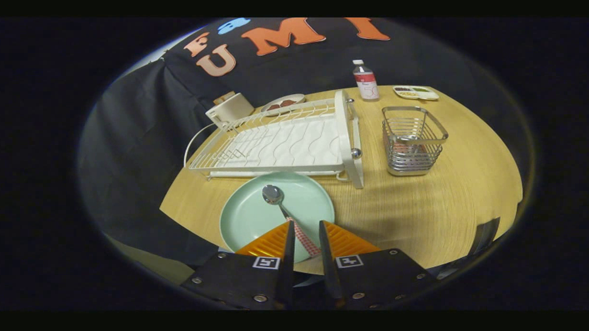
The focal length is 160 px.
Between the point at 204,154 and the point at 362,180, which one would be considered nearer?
the point at 362,180

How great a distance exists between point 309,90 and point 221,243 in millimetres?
768

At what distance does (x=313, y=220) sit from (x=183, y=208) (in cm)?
41.6

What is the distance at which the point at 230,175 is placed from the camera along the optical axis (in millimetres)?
362

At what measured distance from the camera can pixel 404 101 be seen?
1.117 ft

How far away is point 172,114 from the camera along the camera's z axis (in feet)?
2.66

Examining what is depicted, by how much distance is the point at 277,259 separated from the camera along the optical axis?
72mm

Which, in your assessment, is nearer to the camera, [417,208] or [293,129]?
[417,208]

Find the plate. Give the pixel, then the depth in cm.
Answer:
[250,216], 25.5 cm

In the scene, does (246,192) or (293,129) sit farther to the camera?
(293,129)

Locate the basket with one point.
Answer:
(413, 139)

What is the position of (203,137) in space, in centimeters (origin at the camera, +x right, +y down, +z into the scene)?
(-69.2, -24.7, 102.9)

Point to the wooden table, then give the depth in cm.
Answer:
[419,202], 16.6 cm

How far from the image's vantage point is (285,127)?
44.7 centimetres

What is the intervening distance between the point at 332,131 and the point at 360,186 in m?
0.19

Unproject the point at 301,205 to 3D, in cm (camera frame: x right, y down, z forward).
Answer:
(1.0, 7.1, 23.5)

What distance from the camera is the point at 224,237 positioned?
0.691ft

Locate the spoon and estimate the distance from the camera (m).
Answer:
(287, 215), 0.227 m

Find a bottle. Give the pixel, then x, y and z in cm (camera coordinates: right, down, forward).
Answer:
(364, 80), at (19.7, -28.1, 35.3)

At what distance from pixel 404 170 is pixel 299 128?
294 millimetres

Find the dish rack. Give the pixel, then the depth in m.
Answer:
(281, 142), 0.400 m

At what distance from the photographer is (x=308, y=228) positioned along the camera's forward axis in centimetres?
20.3

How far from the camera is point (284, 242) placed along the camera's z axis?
0.10 metres
